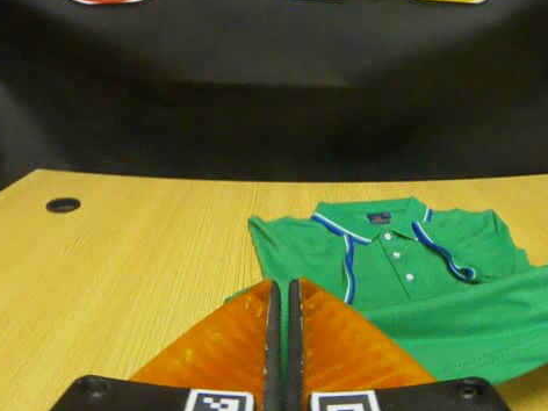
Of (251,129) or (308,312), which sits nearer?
(308,312)

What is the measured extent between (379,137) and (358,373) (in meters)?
0.602

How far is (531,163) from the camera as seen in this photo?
0.649 meters

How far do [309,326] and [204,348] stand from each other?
0.036 meters

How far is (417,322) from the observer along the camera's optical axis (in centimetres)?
25.7

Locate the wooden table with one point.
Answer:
[34, 286]

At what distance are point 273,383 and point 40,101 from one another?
0.767 meters

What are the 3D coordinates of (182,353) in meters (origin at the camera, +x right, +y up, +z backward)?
(-0.026, -0.050, -0.100)

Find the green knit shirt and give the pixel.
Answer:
[474,296]

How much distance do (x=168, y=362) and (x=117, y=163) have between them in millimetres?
666

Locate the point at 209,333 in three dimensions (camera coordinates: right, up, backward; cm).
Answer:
(-2.0, -4.7, -11.2)

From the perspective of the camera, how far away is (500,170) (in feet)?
2.162

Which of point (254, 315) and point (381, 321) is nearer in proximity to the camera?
point (254, 315)

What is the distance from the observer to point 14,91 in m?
0.607

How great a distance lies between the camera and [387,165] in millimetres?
662

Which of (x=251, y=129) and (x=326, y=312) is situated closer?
(x=326, y=312)

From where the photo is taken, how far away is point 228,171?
26.89 inches

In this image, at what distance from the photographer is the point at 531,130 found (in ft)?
2.024

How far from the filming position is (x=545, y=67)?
557mm
